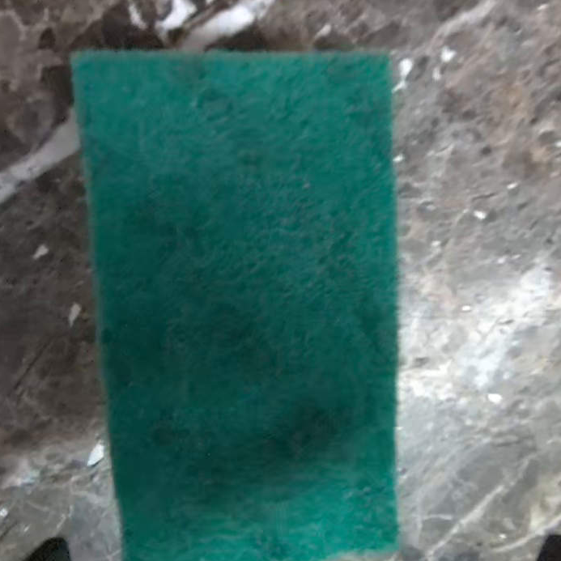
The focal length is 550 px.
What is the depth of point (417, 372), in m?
0.156
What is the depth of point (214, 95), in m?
0.117
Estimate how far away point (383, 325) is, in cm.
13.2
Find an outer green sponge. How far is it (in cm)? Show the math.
Location: (236, 151)
Edge pixels: (100, 327), (396, 304)
Size in pixels = sqrt((396 - 100)^2 + (327 - 304)^2) = 297 px
Actual size ≈ 6.8 cm
Depth = focal length * actual size / size in pixels = 550 * 6.8 / 297 = 12.6 cm
